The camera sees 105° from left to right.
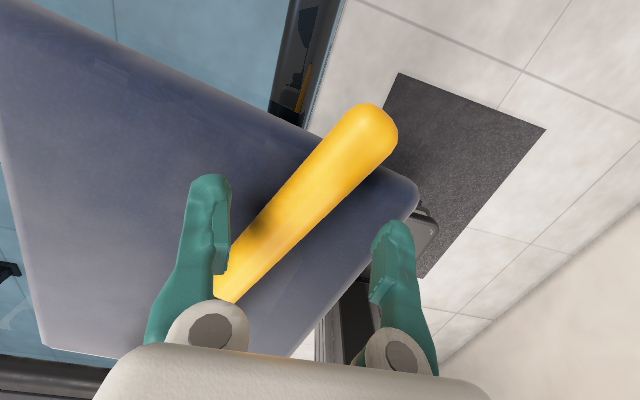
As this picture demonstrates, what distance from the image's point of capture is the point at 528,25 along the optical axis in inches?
28.20

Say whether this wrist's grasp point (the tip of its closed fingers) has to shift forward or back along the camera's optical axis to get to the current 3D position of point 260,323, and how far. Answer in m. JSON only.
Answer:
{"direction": "forward", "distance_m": 0.080}

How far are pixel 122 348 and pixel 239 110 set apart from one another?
24.6 centimetres

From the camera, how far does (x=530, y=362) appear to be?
132.0 centimetres

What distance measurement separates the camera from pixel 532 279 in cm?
135.3

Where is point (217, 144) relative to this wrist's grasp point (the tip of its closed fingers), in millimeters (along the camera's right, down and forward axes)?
(-43, -34, -4)

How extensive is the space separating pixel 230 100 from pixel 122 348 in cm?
24.7

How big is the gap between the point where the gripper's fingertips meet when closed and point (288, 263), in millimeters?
57

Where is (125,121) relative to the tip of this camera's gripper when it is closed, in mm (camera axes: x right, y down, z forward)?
(-82, -43, -11)

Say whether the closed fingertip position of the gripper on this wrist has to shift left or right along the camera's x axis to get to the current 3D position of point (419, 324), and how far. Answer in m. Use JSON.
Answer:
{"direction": "right", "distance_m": 0.039}

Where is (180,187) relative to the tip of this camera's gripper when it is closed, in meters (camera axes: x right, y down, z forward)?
(-0.068, -0.014, 0.008)

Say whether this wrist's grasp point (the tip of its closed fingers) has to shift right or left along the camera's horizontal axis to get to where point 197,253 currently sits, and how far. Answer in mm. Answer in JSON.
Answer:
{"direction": "left", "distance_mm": 32}

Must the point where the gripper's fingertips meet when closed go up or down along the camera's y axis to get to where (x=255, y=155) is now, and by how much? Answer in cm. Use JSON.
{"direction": "up", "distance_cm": 3.0}

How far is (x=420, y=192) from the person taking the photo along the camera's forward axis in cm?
101.6

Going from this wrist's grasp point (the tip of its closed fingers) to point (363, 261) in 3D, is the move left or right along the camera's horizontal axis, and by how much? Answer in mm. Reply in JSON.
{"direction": "right", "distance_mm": 36}

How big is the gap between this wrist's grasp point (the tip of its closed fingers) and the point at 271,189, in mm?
26

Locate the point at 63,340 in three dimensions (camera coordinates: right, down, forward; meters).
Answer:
(-0.219, 0.120, 0.210)

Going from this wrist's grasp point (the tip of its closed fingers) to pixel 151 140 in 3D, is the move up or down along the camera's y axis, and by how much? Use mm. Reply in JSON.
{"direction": "up", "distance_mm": 36}

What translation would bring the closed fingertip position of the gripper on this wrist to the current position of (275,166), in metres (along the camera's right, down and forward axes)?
(-0.017, -0.025, 0.003)

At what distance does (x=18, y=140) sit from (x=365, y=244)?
0.185 meters
